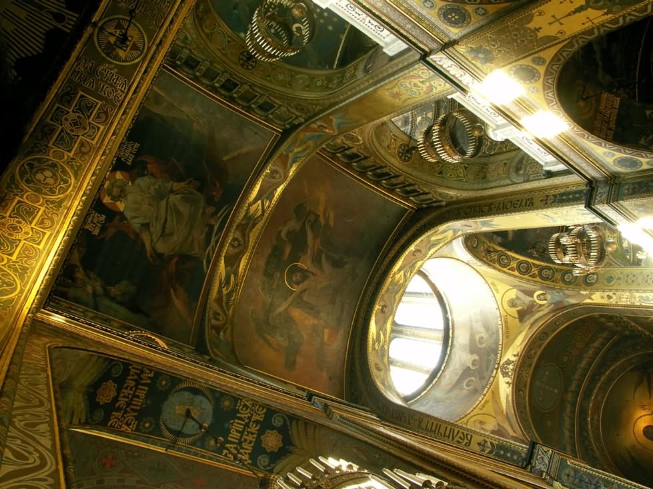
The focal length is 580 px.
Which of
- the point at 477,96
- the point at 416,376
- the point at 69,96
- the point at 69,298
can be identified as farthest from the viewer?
the point at 416,376

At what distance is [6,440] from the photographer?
7.73 ft

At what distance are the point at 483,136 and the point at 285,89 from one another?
2.89 m

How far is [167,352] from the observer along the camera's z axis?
601 cm

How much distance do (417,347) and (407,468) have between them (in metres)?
8.23

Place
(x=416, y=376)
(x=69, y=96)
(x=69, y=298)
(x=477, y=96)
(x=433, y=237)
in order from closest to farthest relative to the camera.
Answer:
(x=69, y=96)
(x=477, y=96)
(x=69, y=298)
(x=433, y=237)
(x=416, y=376)

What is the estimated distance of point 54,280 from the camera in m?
5.07

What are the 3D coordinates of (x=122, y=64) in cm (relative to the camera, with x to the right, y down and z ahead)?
(-164, -145, 471)

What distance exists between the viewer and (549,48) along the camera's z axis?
5109 millimetres

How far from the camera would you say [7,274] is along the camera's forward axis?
4652 millimetres

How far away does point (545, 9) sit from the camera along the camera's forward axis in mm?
4727

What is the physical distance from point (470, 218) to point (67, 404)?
6.75 m

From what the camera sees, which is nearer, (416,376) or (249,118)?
(249,118)

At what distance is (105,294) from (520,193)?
595 cm

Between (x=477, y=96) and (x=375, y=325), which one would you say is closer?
(x=477, y=96)

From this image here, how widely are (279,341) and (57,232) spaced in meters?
5.18

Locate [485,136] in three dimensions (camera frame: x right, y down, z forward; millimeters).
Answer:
(2325, -1588, 8562)

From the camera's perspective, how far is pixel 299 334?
980 cm

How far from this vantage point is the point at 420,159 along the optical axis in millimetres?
9328

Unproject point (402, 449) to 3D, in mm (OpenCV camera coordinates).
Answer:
(600, 1617, 4609)

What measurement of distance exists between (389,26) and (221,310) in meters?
5.14

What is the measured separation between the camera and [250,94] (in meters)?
8.08

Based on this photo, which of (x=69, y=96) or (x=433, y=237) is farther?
(x=433, y=237)
